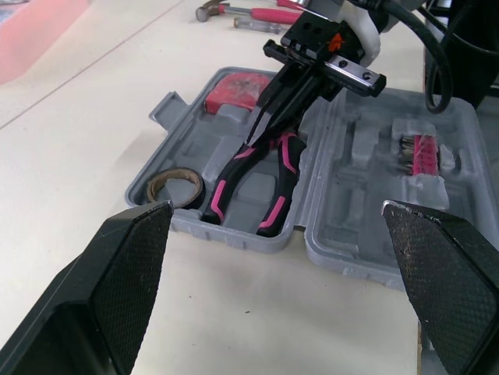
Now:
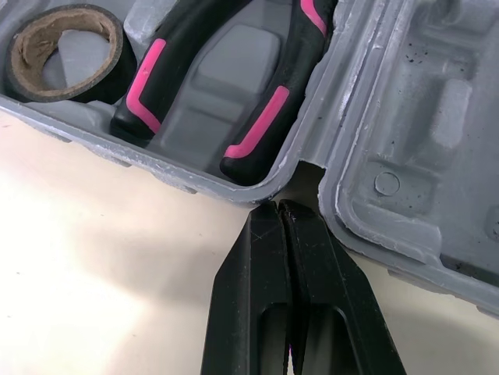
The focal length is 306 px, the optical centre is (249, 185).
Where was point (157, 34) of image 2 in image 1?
[220, 178]
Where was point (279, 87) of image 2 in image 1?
[280, 196]
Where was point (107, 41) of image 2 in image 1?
[192, 182]
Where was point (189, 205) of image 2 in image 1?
[242, 254]
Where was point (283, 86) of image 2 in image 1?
[282, 196]
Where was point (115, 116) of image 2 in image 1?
[204, 214]
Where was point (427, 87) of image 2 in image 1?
[346, 193]
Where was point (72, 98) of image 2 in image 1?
[182, 208]
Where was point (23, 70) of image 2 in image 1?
[151, 197]
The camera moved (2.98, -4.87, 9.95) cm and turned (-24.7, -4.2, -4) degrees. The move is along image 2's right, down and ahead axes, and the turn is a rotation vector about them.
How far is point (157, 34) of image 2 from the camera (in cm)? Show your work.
Same point in image 1: (220, 178)
Lens distortion: small
Corrected for the turn = (220, 178) rotated by (24.7, 4.2, 4) degrees = (246, 35)
Disparity in x = 246 - 157 = 89 px
Pixels from centre = 246 - 249 = -3 px
Depth = (focal length × move right - pixels from centre × move ahead) / disparity = (306 × 2.98 - (-3) × 9.95) / 89 = (911.88 - (-29.85)) / 89 = 941.73 / 89 = 10.6 cm
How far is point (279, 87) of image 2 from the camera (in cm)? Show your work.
Same point in image 1: (280, 196)
Lens distortion: small
Corrected for the turn = (280, 196) rotated by (24.7, 4.2, 4) degrees = (311, 60)
Disparity in x = 311 - 279 = 32 px
Pixels from centre = 311 - 249 = 62 px
Depth = (focal length × move right - pixels from centre × move ahead) / disparity = (306 × 2.98 - 62 × 9.95) / 32 = (911.88 - 616.9) / 32 = 294.98 / 32 = 9.2 cm
